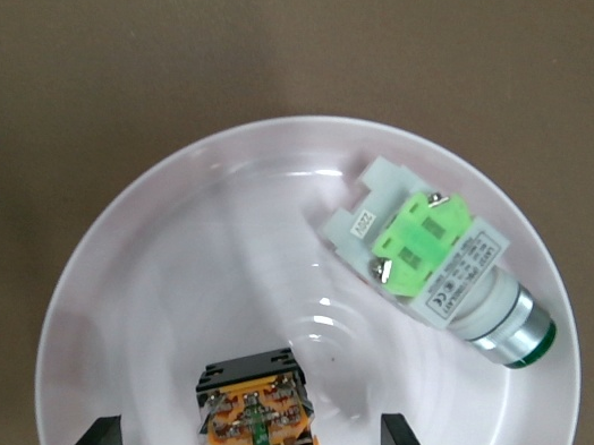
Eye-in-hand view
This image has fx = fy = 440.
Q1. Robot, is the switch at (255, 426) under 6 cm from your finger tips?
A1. Yes

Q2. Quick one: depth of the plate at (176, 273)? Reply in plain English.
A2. Along the camera's viewing axis, the plate at (176, 273) is 15.5 cm out.

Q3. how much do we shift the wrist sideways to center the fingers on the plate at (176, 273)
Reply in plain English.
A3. In the left-right direction, the plate at (176, 273) is displaced from the claw by 2.6 cm to the left.

